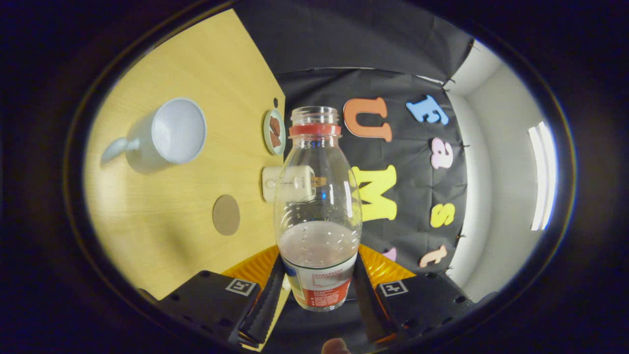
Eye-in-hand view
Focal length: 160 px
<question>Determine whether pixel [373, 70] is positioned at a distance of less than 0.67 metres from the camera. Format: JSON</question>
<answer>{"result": false}</answer>
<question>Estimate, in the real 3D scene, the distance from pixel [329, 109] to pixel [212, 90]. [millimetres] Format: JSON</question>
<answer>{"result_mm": 374}</answer>
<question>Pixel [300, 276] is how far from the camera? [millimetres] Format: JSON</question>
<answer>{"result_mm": 102}</answer>
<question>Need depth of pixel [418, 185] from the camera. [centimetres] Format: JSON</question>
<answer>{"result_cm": 92}</answer>
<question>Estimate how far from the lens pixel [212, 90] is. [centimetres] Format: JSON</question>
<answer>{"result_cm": 26}</answer>
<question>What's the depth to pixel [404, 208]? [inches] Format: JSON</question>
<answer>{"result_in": 36}</answer>
